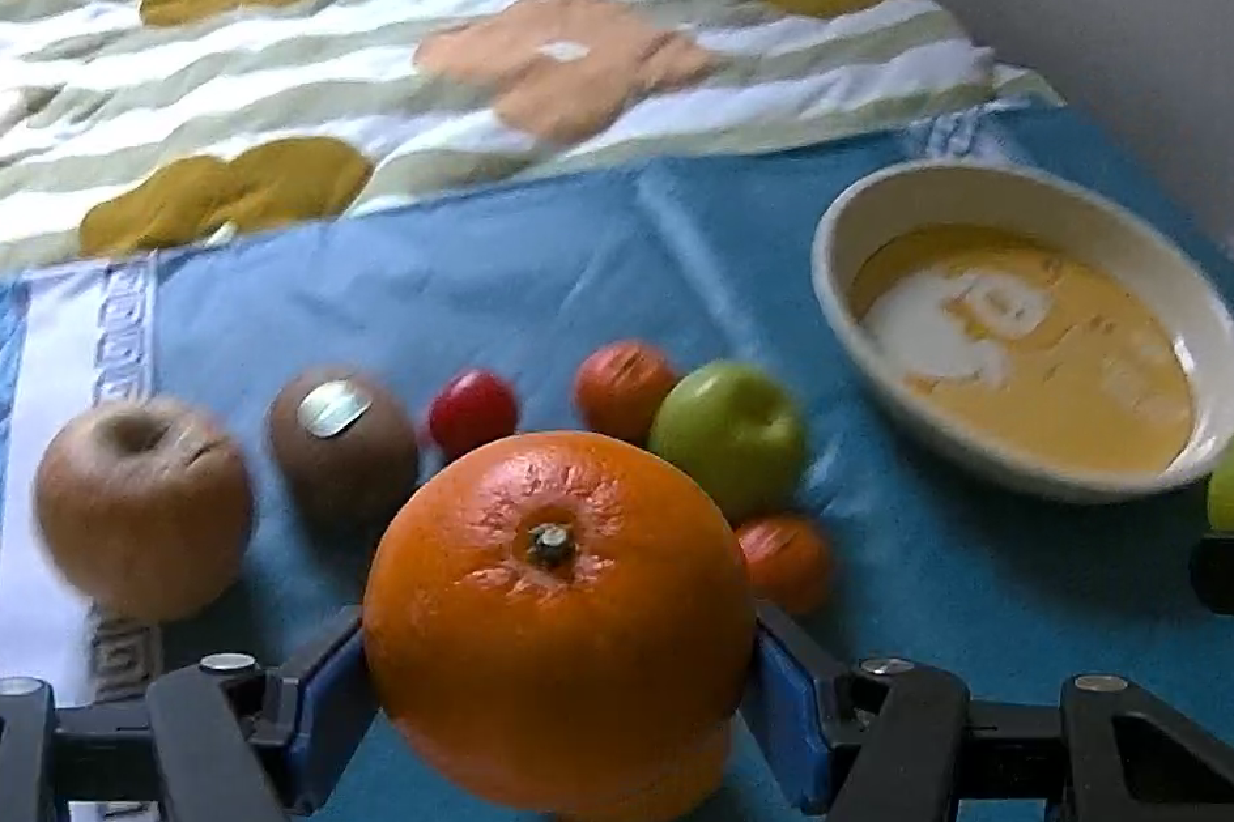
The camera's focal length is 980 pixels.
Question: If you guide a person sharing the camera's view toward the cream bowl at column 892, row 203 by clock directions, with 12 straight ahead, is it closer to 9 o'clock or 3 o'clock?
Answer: 3 o'clock

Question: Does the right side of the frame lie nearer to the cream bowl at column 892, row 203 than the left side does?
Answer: Yes

